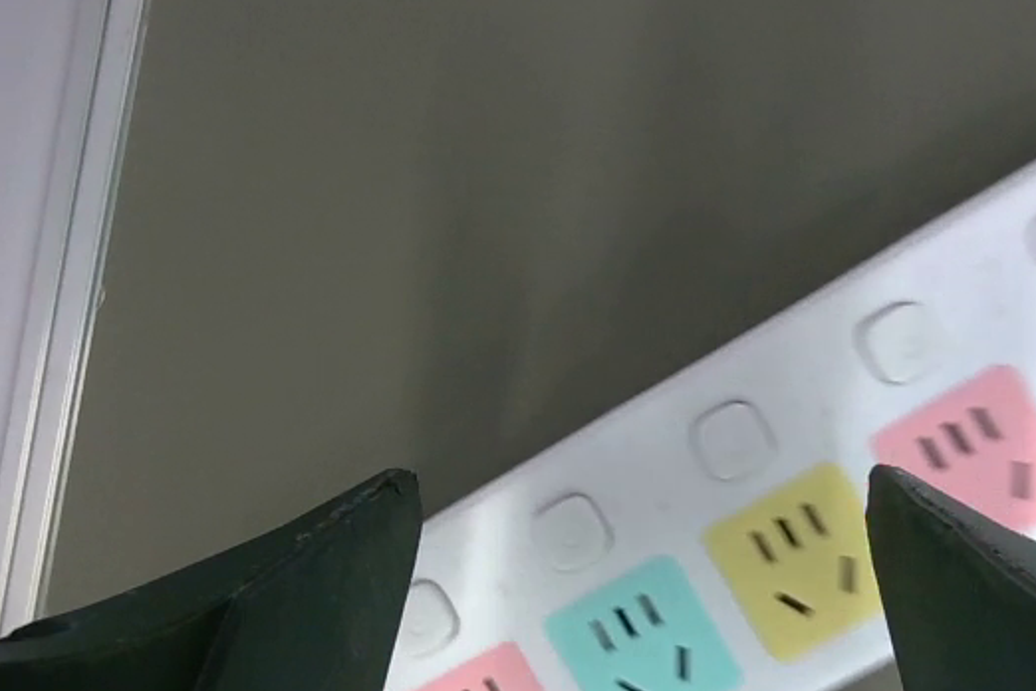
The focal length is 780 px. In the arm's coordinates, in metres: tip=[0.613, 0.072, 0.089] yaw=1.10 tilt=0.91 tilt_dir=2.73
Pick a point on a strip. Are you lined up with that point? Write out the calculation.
Strip: at (735, 437)
Going straight down, the gripper lands at: (648, 480)
Error right in the picture ≈ 0.019 m
Error up in the picture ≈ 0.009 m
Picture right, in the arm's axes = (cos(yaw), sin(yaw)) = (cos(1.10), sin(1.10)) = (0.454, 0.891)
Picture up, in the arm's axes = (-sin(yaw), cos(yaw)) = (-0.891, 0.454)
Move = error right × picture right + error up × picture up = 0.019 × (0.454, 0.891) + 0.009 × (-0.891, 0.454) = (0.001, 0.021) m
Goal = tip + move = (0.613, 0.072) + (0.001, 0.021) = (0.614, 0.093) m
Distance to move = √(0.001² + 0.021²) = 0.021 m
Lined up (within 0.02 m)? 0.021 ≥ 0.02, so no
